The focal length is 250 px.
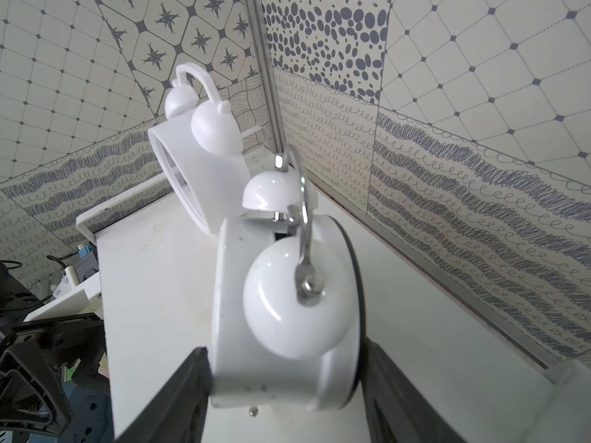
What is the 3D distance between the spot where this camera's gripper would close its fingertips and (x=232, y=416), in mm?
67

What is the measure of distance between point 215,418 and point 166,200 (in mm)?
192

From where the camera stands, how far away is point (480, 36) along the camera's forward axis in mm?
301

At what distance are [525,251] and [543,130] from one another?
0.561ft

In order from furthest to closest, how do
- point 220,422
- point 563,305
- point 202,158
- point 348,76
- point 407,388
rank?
point 348,76 → point 563,305 → point 202,158 → point 220,422 → point 407,388

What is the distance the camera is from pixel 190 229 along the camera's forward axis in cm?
22.2

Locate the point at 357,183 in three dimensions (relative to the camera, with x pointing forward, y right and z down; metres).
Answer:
(0.634, 0.153, -0.090)

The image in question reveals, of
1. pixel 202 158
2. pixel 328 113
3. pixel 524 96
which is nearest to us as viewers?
pixel 202 158

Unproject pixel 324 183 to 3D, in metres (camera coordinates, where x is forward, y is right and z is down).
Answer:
(0.761, 0.086, -0.109)

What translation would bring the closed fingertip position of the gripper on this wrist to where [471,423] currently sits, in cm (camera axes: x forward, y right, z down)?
(2.4, 8.5, 3.7)

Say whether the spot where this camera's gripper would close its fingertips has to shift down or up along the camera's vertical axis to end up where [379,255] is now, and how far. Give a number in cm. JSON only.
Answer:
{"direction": "up", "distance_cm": 2.7}

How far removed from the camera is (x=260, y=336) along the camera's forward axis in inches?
2.97

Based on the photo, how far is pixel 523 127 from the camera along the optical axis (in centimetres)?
31.1

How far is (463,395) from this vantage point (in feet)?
0.417

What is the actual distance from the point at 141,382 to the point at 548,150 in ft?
1.479

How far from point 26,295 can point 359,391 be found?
0.377 meters

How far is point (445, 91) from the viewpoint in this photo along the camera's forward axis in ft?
1.187

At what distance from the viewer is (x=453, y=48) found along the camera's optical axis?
12.96 inches

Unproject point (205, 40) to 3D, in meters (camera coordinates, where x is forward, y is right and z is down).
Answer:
(0.584, -0.221, -0.412)

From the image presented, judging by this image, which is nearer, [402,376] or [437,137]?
[402,376]

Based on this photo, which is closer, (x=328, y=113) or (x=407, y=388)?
(x=407, y=388)

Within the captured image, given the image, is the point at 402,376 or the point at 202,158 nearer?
the point at 402,376

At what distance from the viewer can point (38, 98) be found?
46.2 centimetres

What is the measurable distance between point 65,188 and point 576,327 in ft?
3.259

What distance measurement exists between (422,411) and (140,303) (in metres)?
0.189

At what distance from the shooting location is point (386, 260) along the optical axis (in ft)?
0.588

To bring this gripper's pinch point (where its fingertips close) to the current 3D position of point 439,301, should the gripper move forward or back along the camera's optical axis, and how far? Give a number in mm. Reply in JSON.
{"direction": "forward", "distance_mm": 60}
